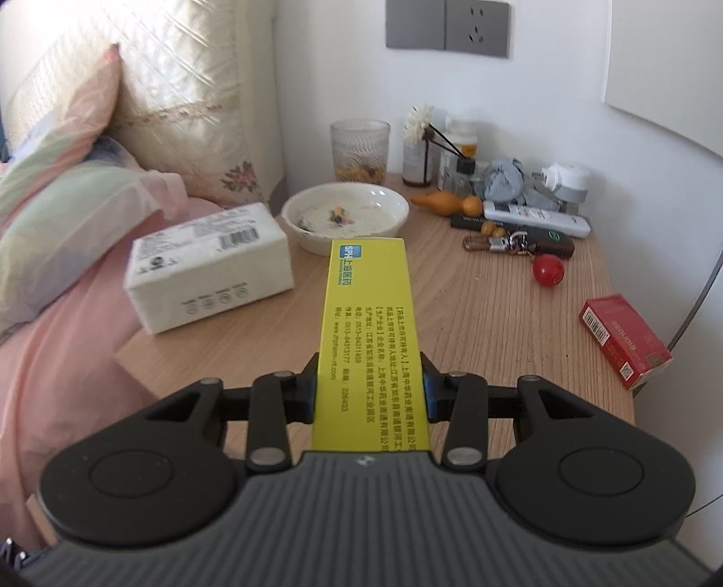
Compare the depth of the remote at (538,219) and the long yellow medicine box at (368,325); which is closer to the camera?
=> long yellow medicine box
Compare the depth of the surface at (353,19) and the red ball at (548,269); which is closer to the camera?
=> red ball at (548,269)
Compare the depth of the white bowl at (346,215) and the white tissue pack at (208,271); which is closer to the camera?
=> white tissue pack
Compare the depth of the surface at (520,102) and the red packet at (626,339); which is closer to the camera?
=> red packet at (626,339)
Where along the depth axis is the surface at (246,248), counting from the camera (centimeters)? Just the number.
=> 24.3
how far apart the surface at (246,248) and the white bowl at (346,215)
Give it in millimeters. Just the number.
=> 159
